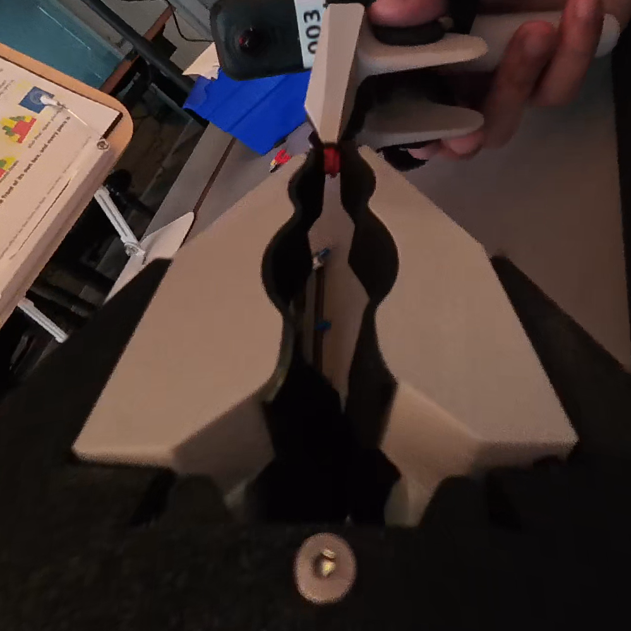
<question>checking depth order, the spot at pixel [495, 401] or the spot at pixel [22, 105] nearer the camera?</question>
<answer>the spot at pixel [495, 401]</answer>
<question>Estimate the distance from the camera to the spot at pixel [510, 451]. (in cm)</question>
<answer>6.8 centimeters</answer>
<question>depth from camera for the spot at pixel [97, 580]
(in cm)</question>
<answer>5.6 centimeters</answer>
